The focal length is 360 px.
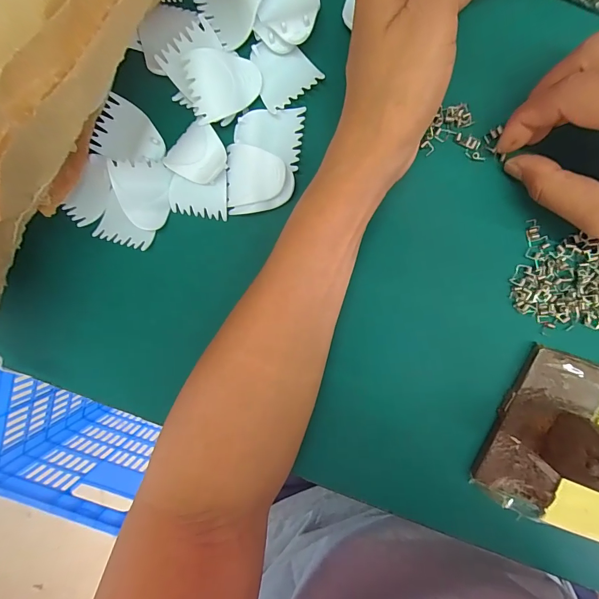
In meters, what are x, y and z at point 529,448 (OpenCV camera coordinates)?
(0.150, 0.097, 0.232)

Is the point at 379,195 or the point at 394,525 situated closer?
the point at 379,195

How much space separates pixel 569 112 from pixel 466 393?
0.17 metres

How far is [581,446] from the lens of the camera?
201 mm

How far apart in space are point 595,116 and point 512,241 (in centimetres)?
8.0

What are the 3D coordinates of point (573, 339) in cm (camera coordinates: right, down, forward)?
(17.5, 2.5, 22.9)

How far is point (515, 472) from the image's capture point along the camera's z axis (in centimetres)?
23.4

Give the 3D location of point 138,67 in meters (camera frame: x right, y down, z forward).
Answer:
(-0.106, -0.153, 0.236)

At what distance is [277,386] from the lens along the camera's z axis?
0.648 ft

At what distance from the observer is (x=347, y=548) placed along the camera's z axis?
0.27m

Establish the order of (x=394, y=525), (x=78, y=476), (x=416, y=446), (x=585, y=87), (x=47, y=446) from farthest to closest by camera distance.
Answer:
1. (x=47, y=446)
2. (x=78, y=476)
3. (x=394, y=525)
4. (x=416, y=446)
5. (x=585, y=87)

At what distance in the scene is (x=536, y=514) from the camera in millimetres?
235

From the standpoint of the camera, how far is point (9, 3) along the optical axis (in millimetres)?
167

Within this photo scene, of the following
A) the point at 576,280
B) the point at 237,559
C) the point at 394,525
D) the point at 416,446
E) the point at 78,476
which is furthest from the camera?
the point at 78,476

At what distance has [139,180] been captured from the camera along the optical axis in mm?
231

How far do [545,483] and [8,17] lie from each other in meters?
0.40

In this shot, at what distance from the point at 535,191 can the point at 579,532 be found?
0.720 feet

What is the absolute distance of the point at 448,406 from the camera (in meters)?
0.25

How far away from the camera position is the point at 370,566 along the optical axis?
257 mm

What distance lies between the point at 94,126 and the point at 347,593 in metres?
0.35

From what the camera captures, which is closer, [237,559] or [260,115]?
[237,559]

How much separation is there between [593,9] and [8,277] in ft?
1.33

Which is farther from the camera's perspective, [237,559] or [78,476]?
[78,476]
